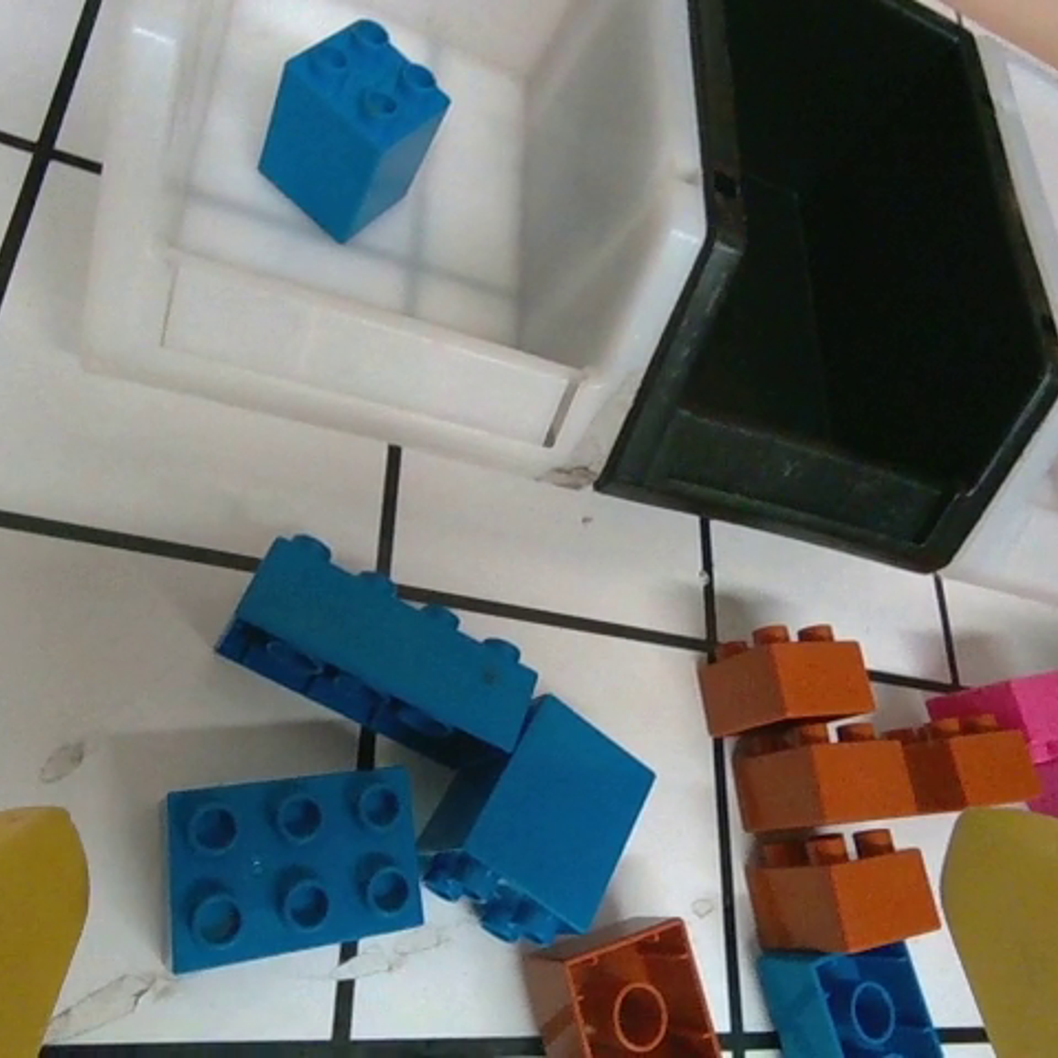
grip width for the blue lego located at [358, 111] - 5 cm.
depth reading for the blue brick located at [525, 838] - 18 cm.
estimated 3D distance, the blue lego located at [358, 111] to the orange-brown lego located at [818, 898] - 22 cm.
the orange-brown lego located at [818, 898] depth from viewpoint - 21 cm.
